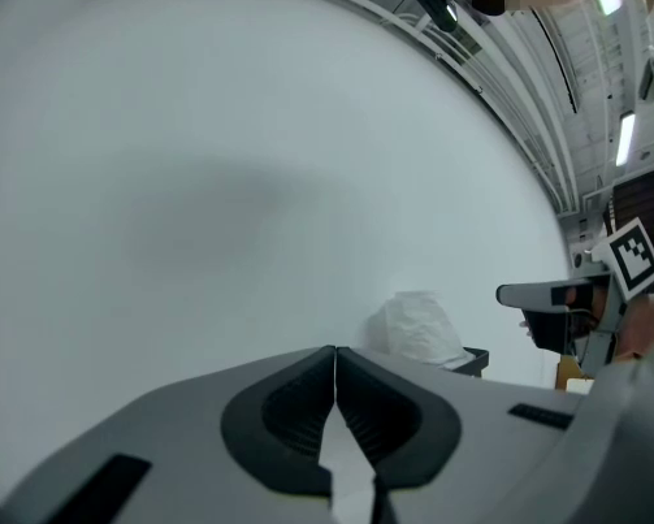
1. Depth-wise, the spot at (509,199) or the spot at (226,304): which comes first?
spot at (226,304)
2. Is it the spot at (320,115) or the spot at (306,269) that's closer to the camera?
spot at (306,269)
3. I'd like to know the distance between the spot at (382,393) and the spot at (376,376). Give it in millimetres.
7
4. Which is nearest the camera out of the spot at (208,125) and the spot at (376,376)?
spot at (376,376)
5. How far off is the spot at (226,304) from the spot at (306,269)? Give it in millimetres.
89
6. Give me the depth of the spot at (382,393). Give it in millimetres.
67
